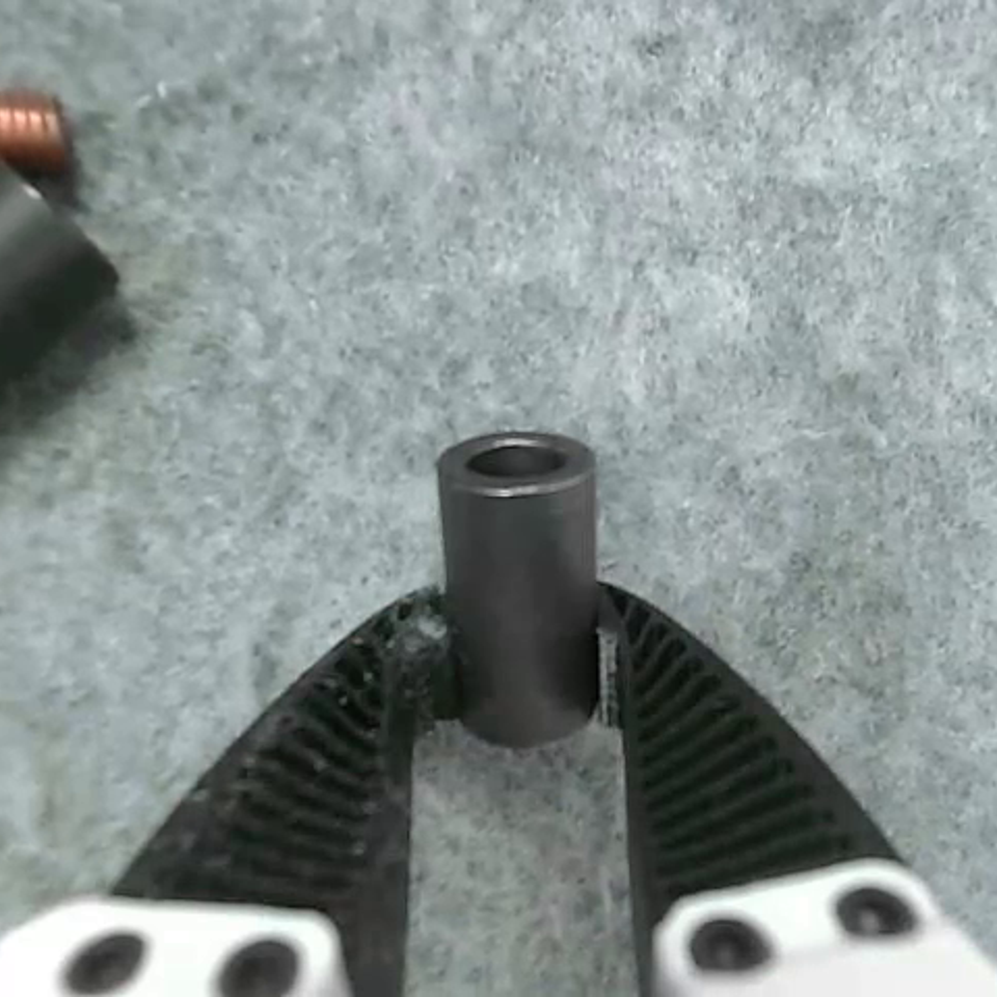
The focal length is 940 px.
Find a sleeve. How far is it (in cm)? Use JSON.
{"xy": [522, 572], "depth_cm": 11.0}
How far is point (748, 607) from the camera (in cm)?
15.0
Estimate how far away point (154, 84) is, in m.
0.117
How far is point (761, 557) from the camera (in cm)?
15.1
